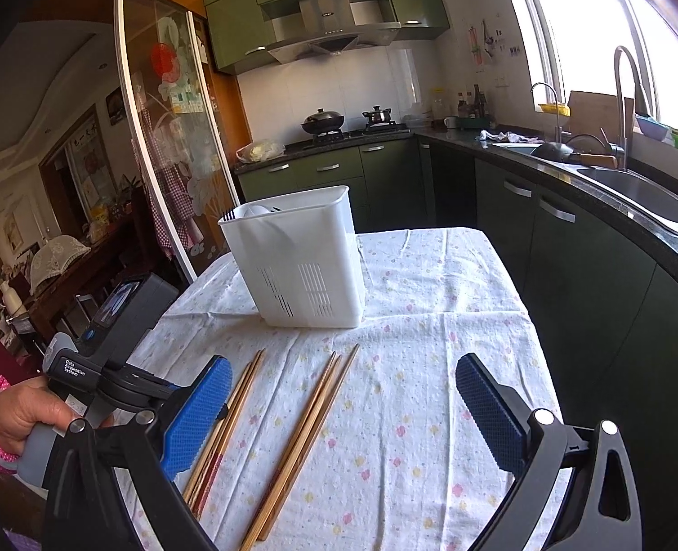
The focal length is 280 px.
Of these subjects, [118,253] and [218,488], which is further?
[118,253]

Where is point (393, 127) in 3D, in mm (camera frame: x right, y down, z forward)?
(406, -1105, 1839)

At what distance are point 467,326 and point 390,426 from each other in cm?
14.5

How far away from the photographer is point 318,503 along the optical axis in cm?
16.2

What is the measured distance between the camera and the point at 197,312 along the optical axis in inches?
17.27

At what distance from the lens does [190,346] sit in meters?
0.360

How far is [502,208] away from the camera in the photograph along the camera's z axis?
2.535 feet

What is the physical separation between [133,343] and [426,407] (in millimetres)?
243

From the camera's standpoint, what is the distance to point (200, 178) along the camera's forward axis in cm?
138.3

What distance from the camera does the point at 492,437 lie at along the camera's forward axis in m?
0.070

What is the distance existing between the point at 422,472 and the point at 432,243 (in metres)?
0.380

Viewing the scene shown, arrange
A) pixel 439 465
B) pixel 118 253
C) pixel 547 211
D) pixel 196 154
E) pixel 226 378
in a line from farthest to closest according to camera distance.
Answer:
1. pixel 118 253
2. pixel 196 154
3. pixel 547 211
4. pixel 439 465
5. pixel 226 378

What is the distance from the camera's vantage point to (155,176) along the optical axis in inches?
37.99

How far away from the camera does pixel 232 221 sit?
27.6 centimetres

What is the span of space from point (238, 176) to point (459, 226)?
1.484 meters

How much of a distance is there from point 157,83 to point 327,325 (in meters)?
1.507

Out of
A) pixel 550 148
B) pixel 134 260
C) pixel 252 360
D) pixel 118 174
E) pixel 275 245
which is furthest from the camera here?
pixel 118 174

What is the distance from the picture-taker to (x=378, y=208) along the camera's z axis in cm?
193.6

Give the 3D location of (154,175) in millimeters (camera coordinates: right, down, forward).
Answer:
(-804, -441, 957)

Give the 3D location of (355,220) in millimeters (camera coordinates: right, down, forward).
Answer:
(119, -400, 1997)

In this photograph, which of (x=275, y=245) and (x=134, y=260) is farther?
(x=134, y=260)

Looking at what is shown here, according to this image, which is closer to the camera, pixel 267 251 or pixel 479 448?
pixel 479 448

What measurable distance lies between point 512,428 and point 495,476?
15.4 cm
